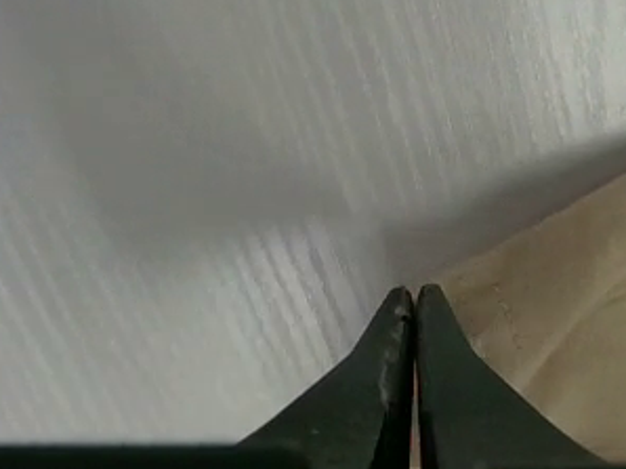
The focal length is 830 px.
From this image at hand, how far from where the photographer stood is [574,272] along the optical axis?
0.555ft

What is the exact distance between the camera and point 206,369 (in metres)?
0.176

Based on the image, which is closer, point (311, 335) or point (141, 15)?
point (141, 15)

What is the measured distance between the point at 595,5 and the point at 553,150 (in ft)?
0.097

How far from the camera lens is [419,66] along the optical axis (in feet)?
0.499

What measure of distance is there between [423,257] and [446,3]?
5.2cm

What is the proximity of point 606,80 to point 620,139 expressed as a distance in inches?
0.52

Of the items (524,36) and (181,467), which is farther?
(524,36)

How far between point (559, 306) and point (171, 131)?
3.44 inches

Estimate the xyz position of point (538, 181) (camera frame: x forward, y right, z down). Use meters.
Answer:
(0.164, 0.046, -0.011)

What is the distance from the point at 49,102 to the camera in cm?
15.0

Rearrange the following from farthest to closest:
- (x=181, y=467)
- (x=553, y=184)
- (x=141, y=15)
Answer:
(x=553, y=184) > (x=141, y=15) > (x=181, y=467)

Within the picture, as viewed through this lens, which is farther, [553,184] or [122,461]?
[553,184]

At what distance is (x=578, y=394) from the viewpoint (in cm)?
18.6

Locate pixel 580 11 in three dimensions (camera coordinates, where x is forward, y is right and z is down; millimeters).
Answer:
(150, 51, -42)

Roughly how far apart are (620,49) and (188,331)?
10.3 cm

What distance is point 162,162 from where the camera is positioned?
0.512ft

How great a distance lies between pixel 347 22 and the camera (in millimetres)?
148

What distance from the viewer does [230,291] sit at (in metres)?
0.169

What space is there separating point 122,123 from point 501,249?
7.9 cm

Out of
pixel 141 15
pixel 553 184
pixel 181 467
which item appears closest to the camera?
pixel 181 467

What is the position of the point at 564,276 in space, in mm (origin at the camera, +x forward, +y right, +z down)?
(170, 53, 9)

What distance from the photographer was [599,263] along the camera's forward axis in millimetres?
169
